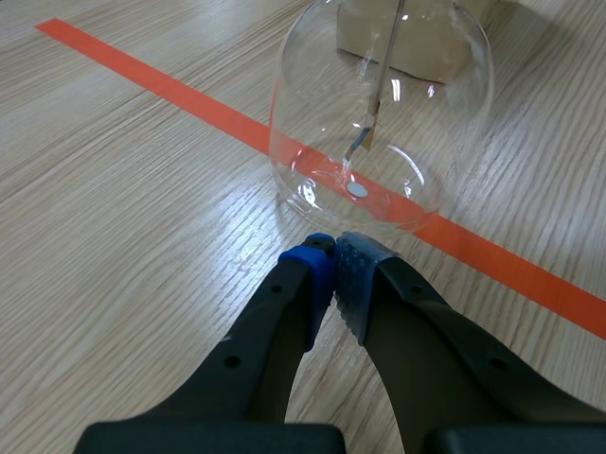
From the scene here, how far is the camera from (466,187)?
209 millimetres

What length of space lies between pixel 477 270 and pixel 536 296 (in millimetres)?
28

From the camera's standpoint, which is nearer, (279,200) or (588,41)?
(279,200)

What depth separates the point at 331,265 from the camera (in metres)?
0.142

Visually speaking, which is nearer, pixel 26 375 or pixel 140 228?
pixel 26 375

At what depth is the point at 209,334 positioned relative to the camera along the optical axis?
156 millimetres

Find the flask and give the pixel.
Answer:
(380, 113)

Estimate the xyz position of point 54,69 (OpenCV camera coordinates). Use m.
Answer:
(-0.178, -0.117, 0.260)

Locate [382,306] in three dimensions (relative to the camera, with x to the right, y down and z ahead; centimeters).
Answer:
(2.4, 2.3, 11.8)

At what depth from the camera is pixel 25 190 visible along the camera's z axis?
197 millimetres

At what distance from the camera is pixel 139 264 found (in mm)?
174

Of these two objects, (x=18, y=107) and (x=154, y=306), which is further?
(x=18, y=107)

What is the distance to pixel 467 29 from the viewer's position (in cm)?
23.5

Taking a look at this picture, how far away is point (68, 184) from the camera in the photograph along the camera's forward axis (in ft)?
0.655

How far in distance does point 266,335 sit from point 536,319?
5.37 inches

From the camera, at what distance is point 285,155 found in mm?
215

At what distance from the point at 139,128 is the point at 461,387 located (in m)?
0.223

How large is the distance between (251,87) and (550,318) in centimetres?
22.1
